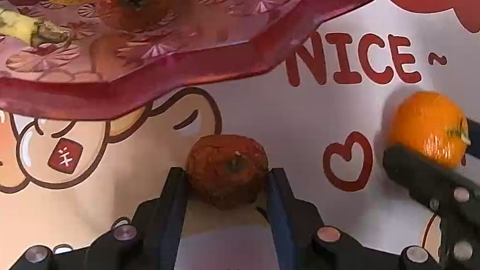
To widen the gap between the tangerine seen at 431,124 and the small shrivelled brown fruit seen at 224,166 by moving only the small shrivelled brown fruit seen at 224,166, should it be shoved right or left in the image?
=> Left
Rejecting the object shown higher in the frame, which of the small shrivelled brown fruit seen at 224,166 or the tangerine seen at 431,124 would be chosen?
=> The small shrivelled brown fruit
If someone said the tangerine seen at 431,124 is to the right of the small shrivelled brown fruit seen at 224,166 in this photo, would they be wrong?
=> No
